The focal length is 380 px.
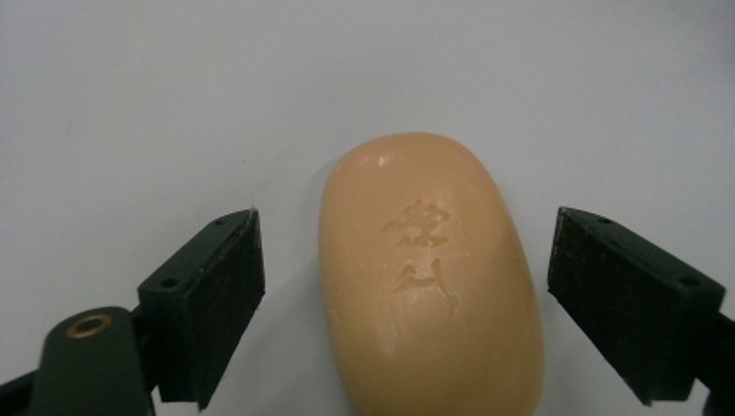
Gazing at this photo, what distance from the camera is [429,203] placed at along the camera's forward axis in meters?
0.106

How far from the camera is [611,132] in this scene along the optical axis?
141mm

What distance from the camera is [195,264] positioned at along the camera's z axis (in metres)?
0.071

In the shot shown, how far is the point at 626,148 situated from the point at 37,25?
27.5 centimetres

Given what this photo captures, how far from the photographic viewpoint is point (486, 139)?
0.470 ft

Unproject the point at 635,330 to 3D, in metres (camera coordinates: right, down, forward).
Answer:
(0.050, 0.023, 0.069)

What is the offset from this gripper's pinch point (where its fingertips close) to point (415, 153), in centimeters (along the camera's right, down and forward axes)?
(0.5, -2.4, 0.3)

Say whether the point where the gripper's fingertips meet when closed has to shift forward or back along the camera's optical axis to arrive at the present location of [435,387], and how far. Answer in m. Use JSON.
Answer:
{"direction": "back", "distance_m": 0.025}

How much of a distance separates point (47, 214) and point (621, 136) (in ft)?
0.715

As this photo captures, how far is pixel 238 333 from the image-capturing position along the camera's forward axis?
82 mm

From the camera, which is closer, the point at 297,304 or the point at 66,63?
the point at 297,304

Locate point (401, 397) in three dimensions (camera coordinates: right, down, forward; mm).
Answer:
(8, 45, 89)

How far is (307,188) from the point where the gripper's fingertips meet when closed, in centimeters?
4.3

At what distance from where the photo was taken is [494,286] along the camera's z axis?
9.6 cm

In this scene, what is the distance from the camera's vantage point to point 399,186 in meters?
0.110

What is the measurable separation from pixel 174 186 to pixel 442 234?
103mm

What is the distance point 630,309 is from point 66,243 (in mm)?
171

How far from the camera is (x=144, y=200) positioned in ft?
0.461

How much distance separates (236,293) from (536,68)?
14.6 cm

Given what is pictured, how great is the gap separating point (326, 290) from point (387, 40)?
11.9cm

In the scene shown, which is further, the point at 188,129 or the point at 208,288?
the point at 188,129

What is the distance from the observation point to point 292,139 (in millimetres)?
149

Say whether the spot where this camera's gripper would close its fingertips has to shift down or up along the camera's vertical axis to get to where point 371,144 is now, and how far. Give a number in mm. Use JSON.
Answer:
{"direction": "up", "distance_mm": 28}

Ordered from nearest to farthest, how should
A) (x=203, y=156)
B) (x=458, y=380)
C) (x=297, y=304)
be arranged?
(x=458, y=380) → (x=297, y=304) → (x=203, y=156)

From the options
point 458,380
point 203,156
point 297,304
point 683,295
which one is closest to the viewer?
point 683,295

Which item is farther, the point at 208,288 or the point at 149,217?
the point at 149,217

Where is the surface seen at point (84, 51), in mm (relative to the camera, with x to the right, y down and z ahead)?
(-135, -75, 178)
